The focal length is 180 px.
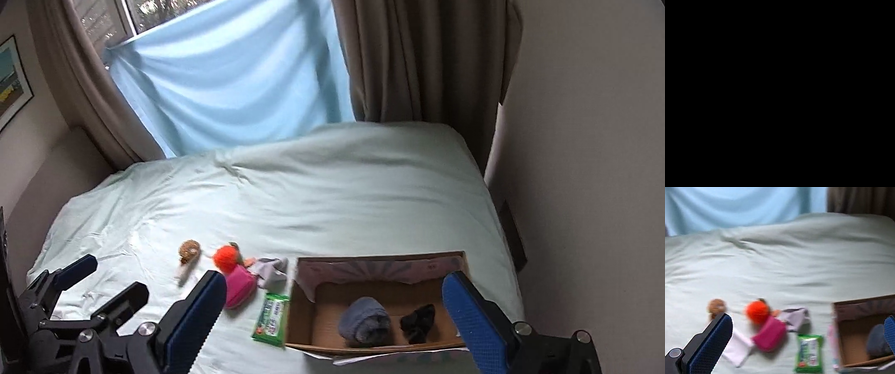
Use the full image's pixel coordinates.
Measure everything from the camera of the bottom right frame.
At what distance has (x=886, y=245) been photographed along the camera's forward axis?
0.671 meters

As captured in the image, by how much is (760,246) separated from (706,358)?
2.371ft

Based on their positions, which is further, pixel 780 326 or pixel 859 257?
pixel 859 257

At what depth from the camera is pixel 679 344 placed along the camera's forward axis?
540mm

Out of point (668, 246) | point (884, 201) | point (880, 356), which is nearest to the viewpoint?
point (880, 356)

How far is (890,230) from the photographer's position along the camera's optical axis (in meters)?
0.701

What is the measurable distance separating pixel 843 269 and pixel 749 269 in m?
0.367

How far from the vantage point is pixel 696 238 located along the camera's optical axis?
921 mm

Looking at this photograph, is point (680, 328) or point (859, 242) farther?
point (859, 242)

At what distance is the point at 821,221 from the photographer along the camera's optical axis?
0.771m

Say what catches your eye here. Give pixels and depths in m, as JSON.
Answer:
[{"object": "white cloth", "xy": [738, 347], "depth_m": 0.517}, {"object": "rolled grey-blue cloth", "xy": [877, 342], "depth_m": 0.385}, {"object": "pink pouch", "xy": [770, 334], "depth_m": 0.497}, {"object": "green wipes pack", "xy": [809, 353], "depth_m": 0.456}, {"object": "orange plush ball", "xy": [757, 312], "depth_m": 0.527}, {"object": "pale green bed", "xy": [779, 266], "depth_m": 0.705}]

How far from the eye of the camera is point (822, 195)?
0.995 meters

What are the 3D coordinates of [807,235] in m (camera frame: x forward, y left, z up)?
(0.757, -0.119, 0.195)

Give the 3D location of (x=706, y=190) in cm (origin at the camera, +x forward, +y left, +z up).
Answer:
(98.1, 48.7, 54.9)

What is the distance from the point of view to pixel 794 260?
711 millimetres

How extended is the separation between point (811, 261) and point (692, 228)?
0.985 metres

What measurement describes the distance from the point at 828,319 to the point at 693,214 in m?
1.117

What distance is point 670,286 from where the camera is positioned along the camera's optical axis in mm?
726
